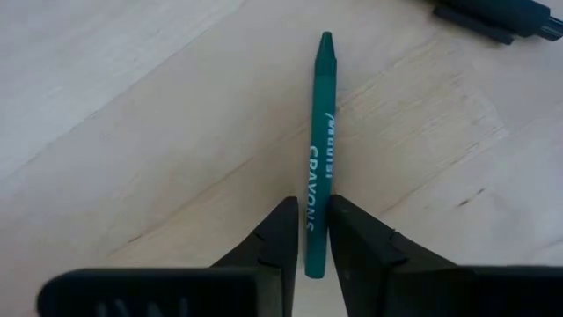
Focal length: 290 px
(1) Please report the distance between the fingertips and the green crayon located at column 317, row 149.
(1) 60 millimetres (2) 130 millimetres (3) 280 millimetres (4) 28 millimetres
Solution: 4
